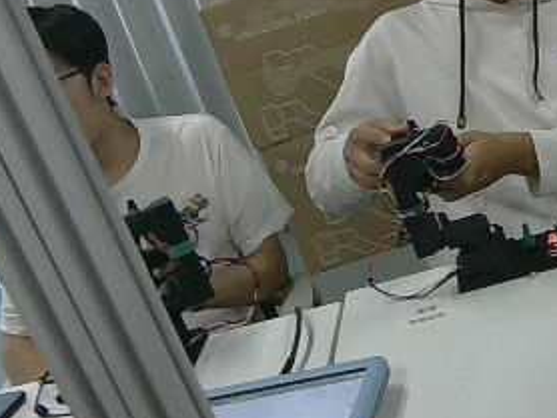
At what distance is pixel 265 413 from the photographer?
3.334ft

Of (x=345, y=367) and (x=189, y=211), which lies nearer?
(x=345, y=367)

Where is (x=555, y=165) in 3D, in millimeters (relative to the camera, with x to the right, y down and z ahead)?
(408, -64, 1339)

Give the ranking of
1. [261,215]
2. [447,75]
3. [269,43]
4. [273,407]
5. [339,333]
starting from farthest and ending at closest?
[269,43]
[261,215]
[447,75]
[339,333]
[273,407]

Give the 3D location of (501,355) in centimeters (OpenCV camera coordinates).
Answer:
(24.1, 15.9, 99.7)

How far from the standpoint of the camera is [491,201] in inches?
56.46

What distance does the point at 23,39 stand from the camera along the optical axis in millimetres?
449

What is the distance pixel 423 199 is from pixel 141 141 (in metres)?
0.60

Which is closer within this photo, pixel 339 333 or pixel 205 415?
pixel 205 415

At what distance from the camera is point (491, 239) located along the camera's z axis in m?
1.15

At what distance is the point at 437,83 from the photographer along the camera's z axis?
1488 mm

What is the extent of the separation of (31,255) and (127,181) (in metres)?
1.12

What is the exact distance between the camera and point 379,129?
1337mm

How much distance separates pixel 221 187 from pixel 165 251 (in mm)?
325

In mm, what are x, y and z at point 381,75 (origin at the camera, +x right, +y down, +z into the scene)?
(171, -224, 1541)

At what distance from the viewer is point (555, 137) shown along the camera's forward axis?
1.36m

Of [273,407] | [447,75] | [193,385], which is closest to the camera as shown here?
[193,385]

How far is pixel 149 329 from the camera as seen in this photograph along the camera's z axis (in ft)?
1.61

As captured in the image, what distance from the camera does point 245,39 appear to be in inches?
115.03

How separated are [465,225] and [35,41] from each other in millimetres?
784

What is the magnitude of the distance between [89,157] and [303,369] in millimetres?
701

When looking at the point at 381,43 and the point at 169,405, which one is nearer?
the point at 169,405

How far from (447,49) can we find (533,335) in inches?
24.60
